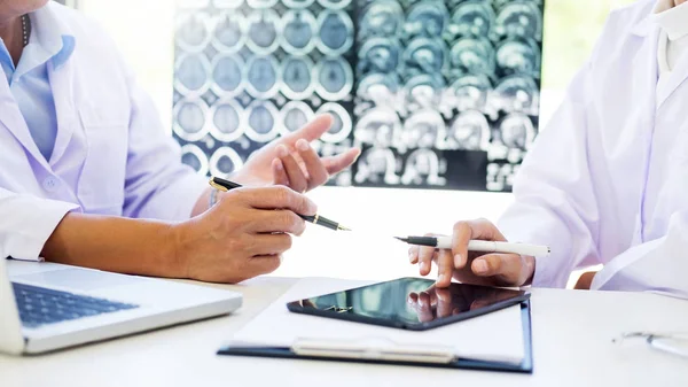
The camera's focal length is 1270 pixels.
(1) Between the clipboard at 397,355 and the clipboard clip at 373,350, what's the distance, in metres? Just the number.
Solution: 0.02
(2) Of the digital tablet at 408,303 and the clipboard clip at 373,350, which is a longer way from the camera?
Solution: digital tablet
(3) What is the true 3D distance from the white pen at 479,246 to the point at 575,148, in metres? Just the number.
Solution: 0.35
